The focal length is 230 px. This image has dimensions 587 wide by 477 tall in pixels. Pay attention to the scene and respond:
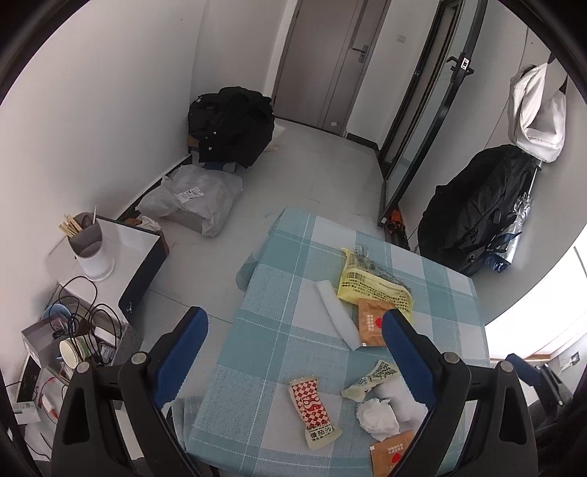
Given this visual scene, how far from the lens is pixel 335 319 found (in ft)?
0.862

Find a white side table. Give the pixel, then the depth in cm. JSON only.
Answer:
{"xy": [125, 242], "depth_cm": 58.9}

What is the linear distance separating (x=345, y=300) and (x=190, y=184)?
0.829 m

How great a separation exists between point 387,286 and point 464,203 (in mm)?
401

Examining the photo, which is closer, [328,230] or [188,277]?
[328,230]

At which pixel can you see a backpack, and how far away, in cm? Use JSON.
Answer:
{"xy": [477, 206], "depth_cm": 41.7}

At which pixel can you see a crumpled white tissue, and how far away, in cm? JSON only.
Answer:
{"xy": [378, 418], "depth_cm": 17.5}

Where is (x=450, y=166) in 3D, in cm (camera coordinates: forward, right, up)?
(75.6, 68.2, 36.2)

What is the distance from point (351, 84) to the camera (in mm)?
1771

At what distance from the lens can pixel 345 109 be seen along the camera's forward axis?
1.984 metres

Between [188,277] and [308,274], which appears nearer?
[308,274]

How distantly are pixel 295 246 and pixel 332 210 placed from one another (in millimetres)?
894

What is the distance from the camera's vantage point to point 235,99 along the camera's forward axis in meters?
0.846

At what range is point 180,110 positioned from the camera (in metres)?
0.837

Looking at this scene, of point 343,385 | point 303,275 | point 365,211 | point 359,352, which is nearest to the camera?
point 343,385

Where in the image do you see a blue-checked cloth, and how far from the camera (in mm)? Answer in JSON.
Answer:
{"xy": [286, 294], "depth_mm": 277}

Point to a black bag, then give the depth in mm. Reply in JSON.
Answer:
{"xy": [231, 125], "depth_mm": 842}

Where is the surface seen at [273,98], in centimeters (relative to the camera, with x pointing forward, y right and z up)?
(202.8, -20.4, 162.2)

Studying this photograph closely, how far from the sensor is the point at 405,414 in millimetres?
183

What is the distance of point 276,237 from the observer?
33.7 centimetres

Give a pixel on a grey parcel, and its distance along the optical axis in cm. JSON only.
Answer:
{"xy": [191, 198], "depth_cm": 78.6}

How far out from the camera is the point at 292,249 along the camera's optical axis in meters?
0.328

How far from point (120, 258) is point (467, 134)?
1.364 m
